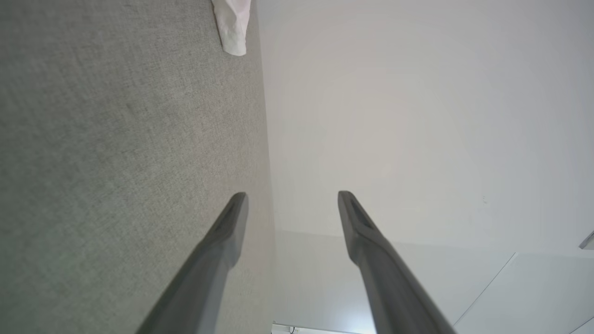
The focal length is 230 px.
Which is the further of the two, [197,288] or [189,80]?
[189,80]

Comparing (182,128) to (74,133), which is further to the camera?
(182,128)

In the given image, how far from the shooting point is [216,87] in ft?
0.703

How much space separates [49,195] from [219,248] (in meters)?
0.081

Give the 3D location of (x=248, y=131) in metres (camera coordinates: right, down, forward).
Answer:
(-0.065, -0.040, 0.311)

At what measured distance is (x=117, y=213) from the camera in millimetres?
120

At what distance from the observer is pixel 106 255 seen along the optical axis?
115mm

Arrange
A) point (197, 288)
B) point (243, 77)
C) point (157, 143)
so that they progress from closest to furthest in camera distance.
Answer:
point (197, 288), point (157, 143), point (243, 77)

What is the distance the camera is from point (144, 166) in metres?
0.134

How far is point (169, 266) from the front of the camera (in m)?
0.159

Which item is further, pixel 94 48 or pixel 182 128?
pixel 182 128

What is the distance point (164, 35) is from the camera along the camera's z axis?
0.141 m

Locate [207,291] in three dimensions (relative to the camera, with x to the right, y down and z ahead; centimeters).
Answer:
(-2.4, 3.6, 6.1)

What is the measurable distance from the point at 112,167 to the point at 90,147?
0.015 meters

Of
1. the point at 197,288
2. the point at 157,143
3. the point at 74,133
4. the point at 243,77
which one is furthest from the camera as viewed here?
the point at 243,77

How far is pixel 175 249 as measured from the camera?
16.4 cm

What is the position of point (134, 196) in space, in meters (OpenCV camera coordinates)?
(-0.093, 0.021, 0.129)

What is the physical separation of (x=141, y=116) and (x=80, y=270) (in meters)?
0.083

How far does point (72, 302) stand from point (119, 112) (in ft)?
0.311

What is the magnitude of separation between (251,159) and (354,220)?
25.9 cm

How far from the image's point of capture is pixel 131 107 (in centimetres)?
12.2

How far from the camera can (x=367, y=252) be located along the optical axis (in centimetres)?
7.2

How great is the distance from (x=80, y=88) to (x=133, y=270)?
0.104m
